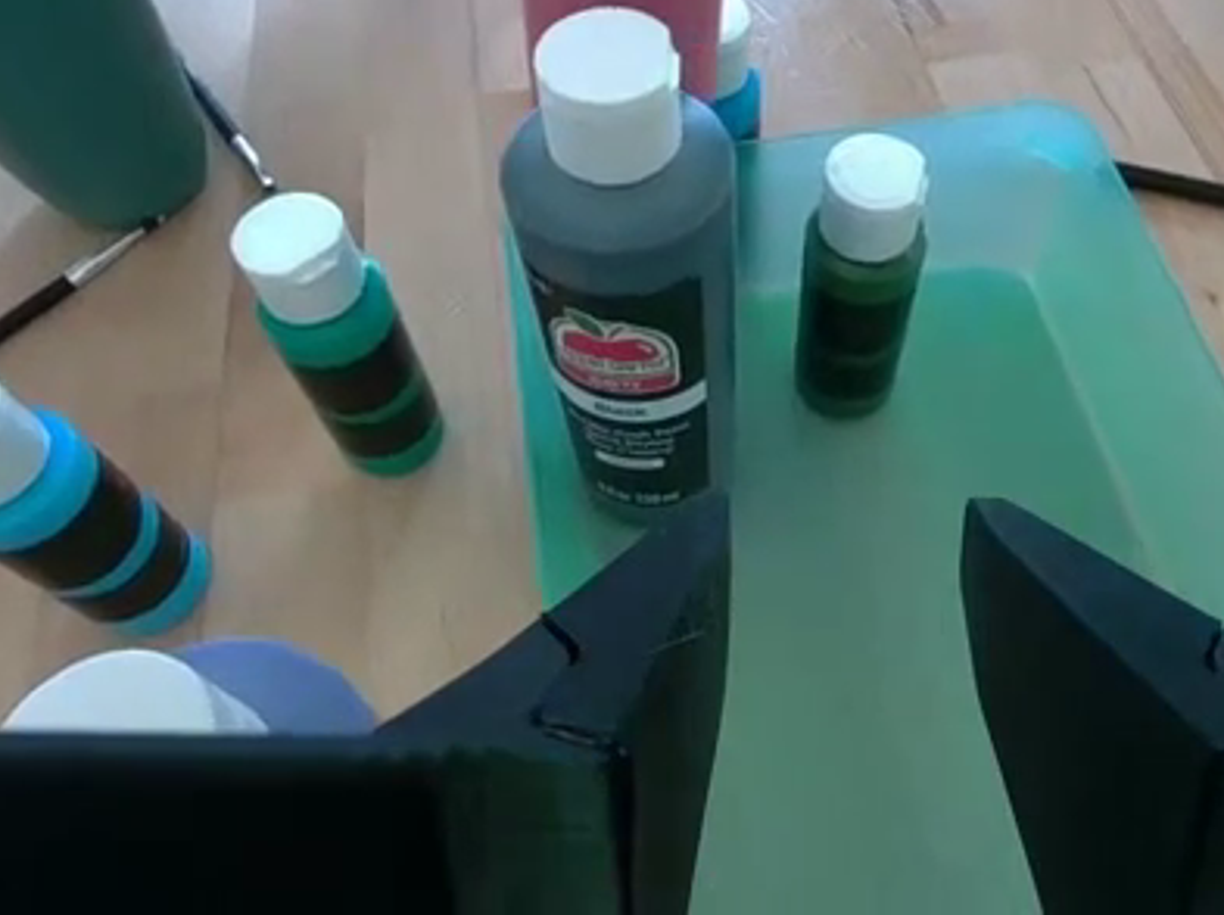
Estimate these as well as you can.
Input: If a second camera were placed far out along the first camera's view direction, facing back at it, which object would it see as closer, the small dark green bottle seen at (858, 278) or the white cap seen at (608, 98)?
Output: the small dark green bottle
Input: If you tore the picture into two strips with a vertical tear separating the white cap seen at (608, 98) from the small dark green bottle seen at (858, 278), which strip would the white cap seen at (608, 98) be on, the right or left strip?
Output: left
Input: Is the list [the white cap seen at (608, 98), the small dark green bottle seen at (858, 278)] already sorted by image x from smallest to largest, with x growing rightward?
Output: yes
Input: With y pointing up, when moving the mouse from the white cap seen at (608, 98) to the small dark green bottle seen at (858, 278), is the vertical offset positive or negative?
Output: negative
Input: Suppose a cable pulls the white cap seen at (608, 98) and the small dark green bottle seen at (858, 278) toward the lens at the same speed. Does the small dark green bottle seen at (858, 278) arrive first?
Output: no
